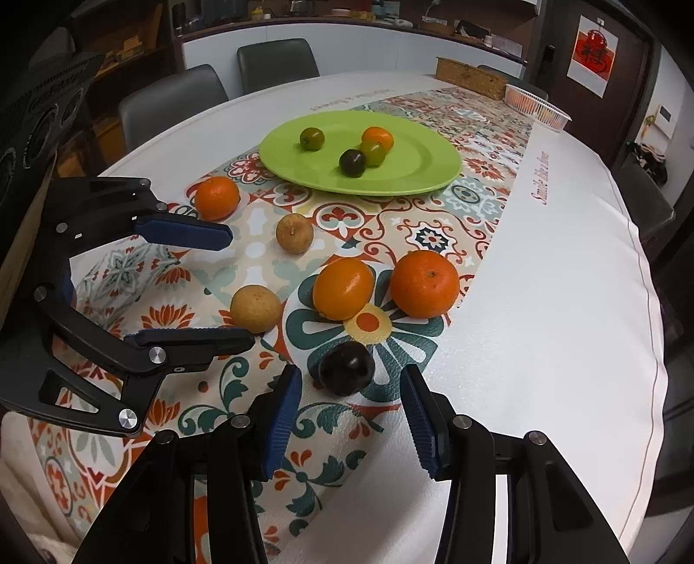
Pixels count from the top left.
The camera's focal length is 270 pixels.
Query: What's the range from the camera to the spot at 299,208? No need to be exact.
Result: The spot at 299,208 sits about 21 cm away.
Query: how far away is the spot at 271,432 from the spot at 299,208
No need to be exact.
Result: 18 cm or so.
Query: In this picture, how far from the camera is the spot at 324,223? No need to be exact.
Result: 20 cm.
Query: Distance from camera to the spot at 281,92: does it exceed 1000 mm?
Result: No.
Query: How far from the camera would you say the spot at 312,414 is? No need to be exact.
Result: It's 13 cm away.
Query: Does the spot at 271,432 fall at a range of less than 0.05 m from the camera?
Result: No.
